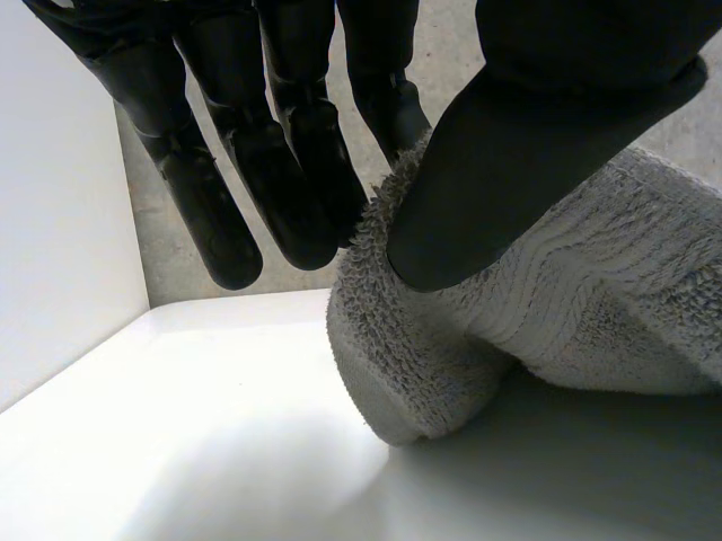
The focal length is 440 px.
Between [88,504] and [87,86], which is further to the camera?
[87,86]

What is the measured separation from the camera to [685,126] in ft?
2.116

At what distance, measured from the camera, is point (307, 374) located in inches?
13.70

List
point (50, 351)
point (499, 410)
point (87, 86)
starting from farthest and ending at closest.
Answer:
point (87, 86) > point (50, 351) > point (499, 410)

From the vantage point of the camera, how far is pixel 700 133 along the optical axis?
64.8 cm

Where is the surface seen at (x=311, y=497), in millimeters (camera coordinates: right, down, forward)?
(-24, 106, 209)

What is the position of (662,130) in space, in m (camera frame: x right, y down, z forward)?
(0.441, -0.212, 0.643)

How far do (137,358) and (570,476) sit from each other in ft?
1.267

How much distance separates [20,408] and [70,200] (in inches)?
9.06

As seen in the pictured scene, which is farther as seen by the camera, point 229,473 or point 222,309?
point 222,309

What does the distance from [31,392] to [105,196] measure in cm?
26.4

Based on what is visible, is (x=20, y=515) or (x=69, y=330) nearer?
(x=20, y=515)

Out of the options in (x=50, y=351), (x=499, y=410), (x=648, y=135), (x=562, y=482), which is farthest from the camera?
(x=648, y=135)

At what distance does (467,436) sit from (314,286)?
17.57 inches

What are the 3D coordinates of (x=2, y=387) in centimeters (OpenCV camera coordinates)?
(-29.0, 9.1, 35.4)

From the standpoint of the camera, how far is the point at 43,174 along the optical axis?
43.5 cm

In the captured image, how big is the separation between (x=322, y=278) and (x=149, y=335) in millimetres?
252

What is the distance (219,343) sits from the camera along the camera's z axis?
447 mm

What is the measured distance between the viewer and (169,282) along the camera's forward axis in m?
0.652

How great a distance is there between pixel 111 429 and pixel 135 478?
2.87 inches

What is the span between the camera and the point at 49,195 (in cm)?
43.9

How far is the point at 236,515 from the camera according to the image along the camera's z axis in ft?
0.663

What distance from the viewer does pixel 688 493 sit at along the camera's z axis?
18.5 centimetres
